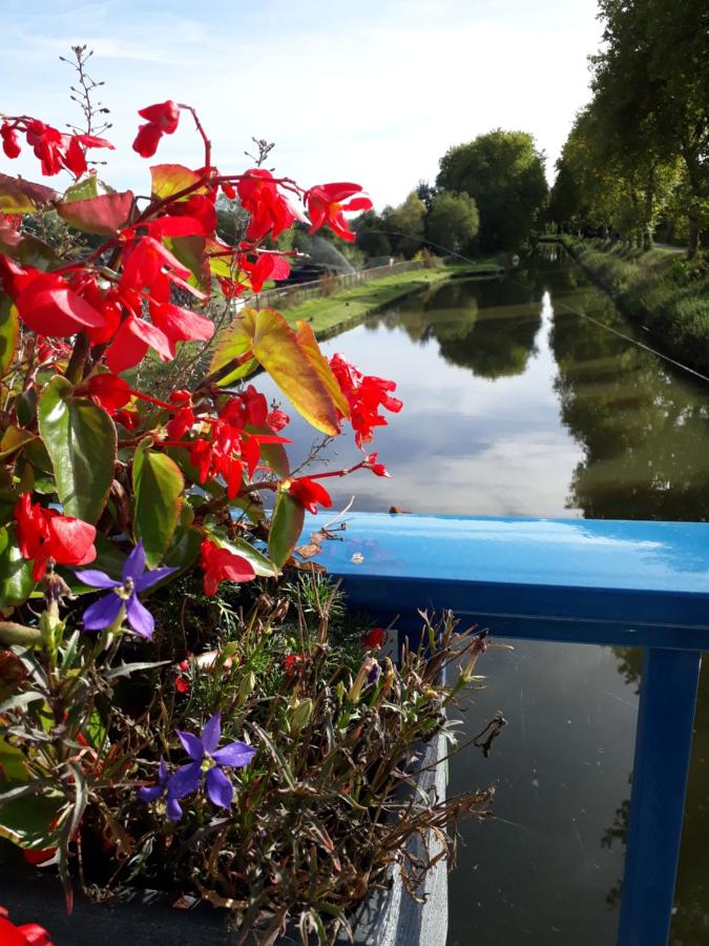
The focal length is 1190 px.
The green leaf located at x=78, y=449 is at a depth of 69 centimetres.
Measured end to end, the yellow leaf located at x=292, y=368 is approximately 9 centimetres.
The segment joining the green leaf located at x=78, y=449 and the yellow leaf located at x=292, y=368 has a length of 13 centimetres.
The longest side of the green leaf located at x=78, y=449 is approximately 9 centimetres.
